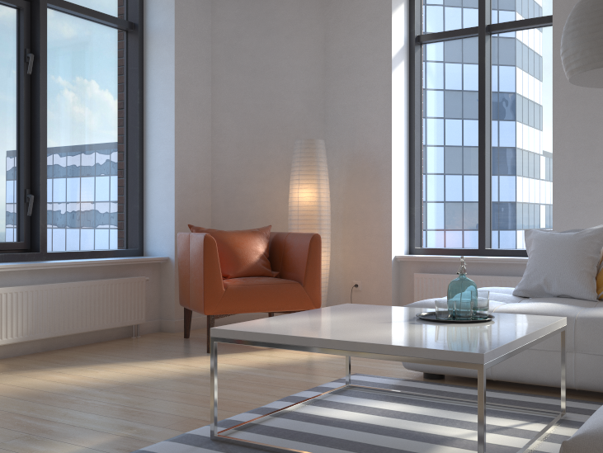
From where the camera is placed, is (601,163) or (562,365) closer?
(562,365)

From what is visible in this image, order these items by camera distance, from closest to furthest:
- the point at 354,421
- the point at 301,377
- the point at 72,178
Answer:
1. the point at 354,421
2. the point at 301,377
3. the point at 72,178

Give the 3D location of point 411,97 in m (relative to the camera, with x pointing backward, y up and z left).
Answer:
(-6.33, 1.12, -0.95)

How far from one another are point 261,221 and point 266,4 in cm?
187

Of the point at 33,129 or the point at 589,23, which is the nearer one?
the point at 589,23

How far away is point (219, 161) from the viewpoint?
6.21 m

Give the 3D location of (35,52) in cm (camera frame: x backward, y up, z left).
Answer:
(-519, 123, 188)

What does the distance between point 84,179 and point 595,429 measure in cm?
481

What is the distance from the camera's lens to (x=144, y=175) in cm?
600

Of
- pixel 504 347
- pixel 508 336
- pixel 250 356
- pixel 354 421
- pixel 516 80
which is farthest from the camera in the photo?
pixel 516 80

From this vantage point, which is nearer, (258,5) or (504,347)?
(504,347)

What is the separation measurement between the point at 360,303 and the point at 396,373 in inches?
80.4

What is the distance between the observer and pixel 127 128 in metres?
6.03

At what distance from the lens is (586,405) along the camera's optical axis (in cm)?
336

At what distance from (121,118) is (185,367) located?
2.48m

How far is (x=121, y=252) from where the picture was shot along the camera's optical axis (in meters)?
5.80

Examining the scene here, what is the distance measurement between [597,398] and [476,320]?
3.43 feet

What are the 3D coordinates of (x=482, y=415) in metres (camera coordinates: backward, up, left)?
(-2.25, -0.58, -0.56)

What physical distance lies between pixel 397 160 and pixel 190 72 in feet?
6.10

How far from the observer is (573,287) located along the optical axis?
4.08 meters

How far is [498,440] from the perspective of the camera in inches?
111

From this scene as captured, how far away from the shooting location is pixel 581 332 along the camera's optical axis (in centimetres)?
349

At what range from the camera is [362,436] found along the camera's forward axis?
2880 millimetres
